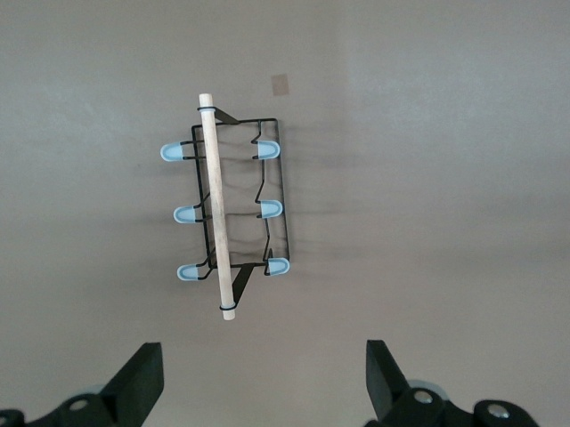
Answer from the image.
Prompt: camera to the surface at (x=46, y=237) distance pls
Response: Around 565 mm

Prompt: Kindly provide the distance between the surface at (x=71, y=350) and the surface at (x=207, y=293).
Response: Around 270 mm

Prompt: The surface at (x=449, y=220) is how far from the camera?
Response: Around 539 mm

